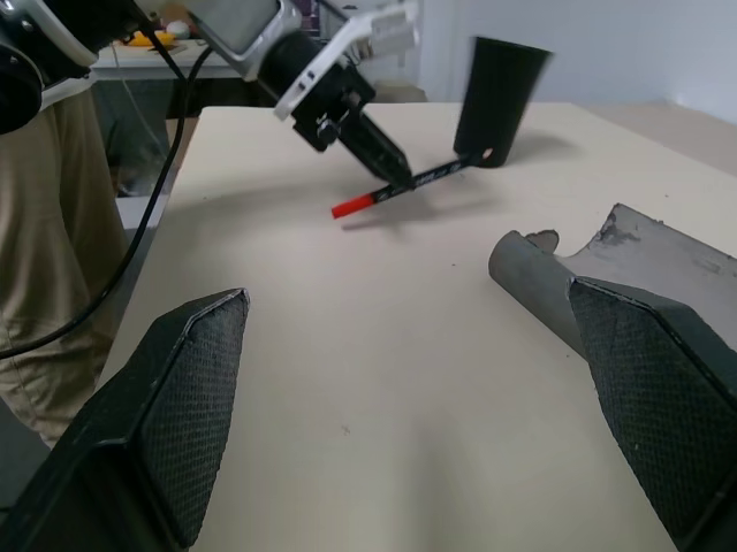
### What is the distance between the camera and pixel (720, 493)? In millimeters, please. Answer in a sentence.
Pixel (720, 493) appears at a camera distance of 60 millimeters.

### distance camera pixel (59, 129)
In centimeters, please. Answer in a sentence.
Pixel (59, 129) is at a depth of 77.3 centimeters.

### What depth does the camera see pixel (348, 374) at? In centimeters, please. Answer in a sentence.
Looking through the camera, pixel (348, 374) is about 22.7 centimeters away.

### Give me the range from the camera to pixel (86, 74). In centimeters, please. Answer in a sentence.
Relative to the camera, pixel (86, 74) sits at a depth of 28.6 centimeters.

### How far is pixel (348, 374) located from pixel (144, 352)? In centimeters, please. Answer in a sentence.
The direct distance between pixel (348, 374) and pixel (144, 352) works out to 16.6 centimeters.

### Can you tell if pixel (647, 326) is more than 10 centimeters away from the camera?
No

